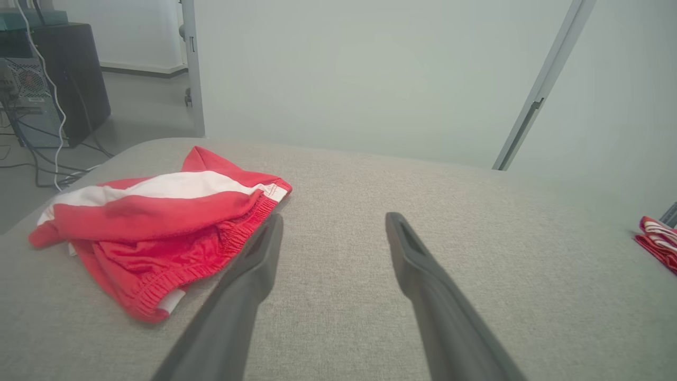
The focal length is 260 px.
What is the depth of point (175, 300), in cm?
19.7
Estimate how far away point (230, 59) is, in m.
0.680
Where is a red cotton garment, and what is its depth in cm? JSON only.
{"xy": [156, 230], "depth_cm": 20.9}
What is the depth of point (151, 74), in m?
2.258
